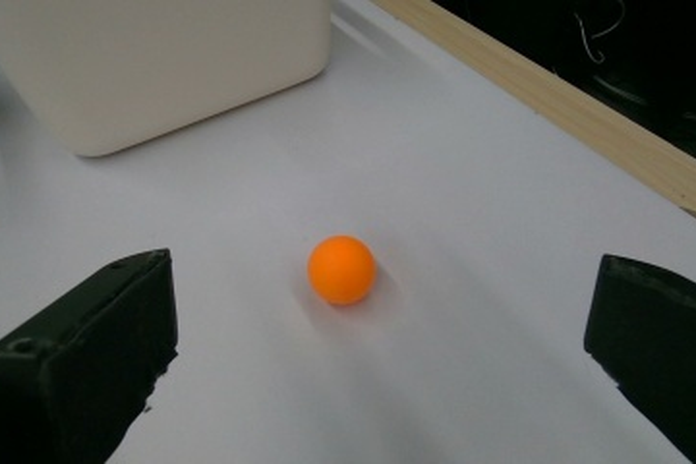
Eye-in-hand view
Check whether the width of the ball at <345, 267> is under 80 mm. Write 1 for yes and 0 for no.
1
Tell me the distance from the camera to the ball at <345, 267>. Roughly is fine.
230 mm
